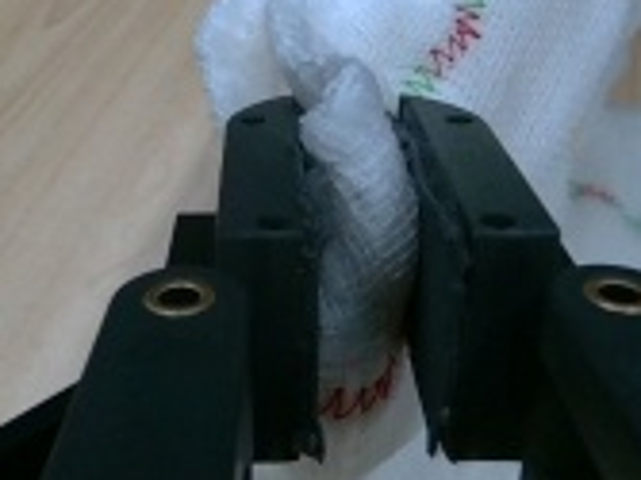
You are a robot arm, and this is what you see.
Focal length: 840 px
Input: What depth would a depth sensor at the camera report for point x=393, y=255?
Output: 0.095 meters.
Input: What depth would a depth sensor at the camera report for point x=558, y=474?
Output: 0.079 meters.
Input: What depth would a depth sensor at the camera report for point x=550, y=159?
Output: 0.123 meters.
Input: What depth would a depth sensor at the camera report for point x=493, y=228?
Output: 0.081 meters.
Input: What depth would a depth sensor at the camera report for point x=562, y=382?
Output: 0.072 meters.
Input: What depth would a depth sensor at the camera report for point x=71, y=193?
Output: 0.223 meters.
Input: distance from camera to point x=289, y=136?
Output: 0.095 meters.
